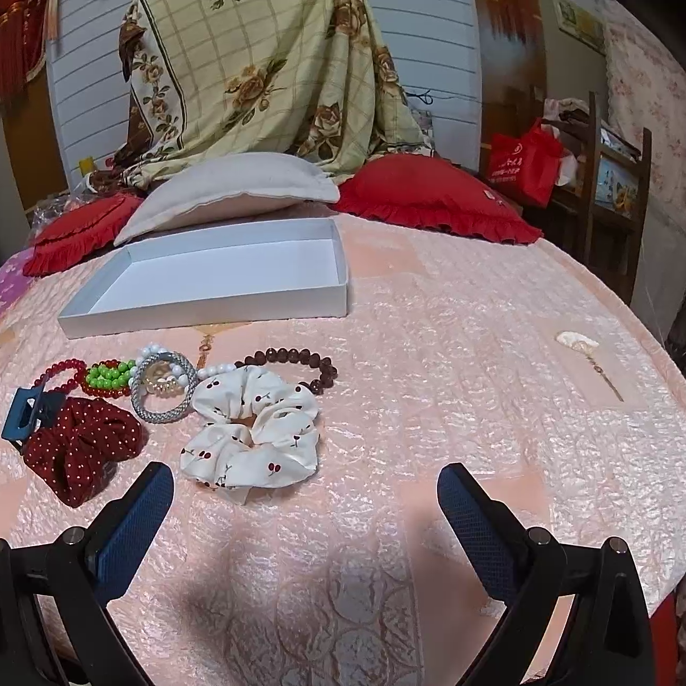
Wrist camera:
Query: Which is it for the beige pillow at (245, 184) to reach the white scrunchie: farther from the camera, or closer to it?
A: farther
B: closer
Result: B
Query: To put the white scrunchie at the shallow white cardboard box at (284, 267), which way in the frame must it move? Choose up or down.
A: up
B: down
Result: A
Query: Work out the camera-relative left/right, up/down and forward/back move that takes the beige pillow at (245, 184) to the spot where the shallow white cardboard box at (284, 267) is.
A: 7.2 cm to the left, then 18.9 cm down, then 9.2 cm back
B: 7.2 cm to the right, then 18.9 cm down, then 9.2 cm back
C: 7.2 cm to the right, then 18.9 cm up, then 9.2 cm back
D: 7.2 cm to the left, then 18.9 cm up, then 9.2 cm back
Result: B
